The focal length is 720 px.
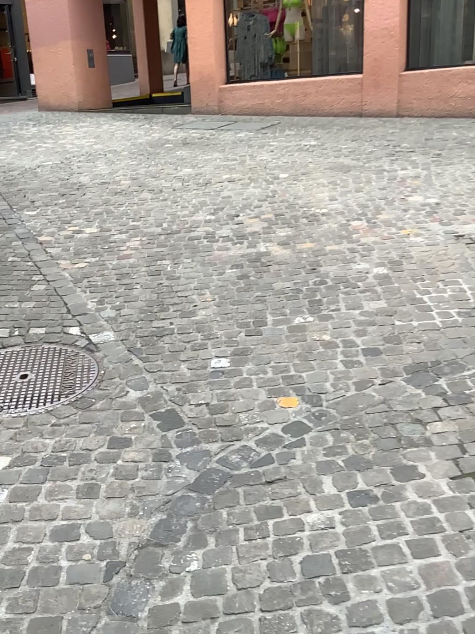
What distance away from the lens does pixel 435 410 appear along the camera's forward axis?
2806 millimetres

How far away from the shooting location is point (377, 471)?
245 centimetres

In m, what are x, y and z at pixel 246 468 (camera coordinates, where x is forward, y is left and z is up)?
(2.56, -0.03, -0.54)

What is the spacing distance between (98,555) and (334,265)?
2689 millimetres

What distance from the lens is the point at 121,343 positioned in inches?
143

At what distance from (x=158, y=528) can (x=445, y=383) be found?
1389 millimetres

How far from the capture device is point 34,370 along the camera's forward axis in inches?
133

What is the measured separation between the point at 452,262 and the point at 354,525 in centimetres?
257

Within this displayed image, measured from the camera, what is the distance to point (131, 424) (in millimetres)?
2901

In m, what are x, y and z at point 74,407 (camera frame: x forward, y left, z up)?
(3.04, 0.70, -0.39)

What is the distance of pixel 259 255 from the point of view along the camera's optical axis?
468 cm

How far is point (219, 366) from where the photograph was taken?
3323mm

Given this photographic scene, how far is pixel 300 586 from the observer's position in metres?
1.97

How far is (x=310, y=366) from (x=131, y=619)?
160cm

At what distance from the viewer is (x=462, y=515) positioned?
2.16m

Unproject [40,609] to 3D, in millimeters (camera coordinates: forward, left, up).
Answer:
(1967, 552, -823)
